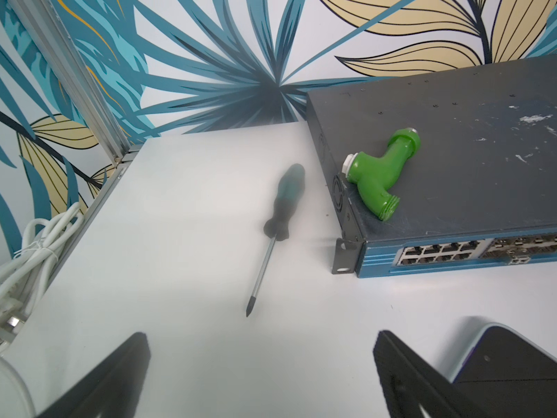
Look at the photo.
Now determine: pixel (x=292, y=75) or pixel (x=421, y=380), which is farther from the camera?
pixel (x=292, y=75)
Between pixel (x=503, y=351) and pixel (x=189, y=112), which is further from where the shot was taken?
pixel (x=189, y=112)
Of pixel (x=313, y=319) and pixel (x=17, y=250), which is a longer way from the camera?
pixel (x=17, y=250)
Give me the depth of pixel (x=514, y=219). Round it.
0.19 metres
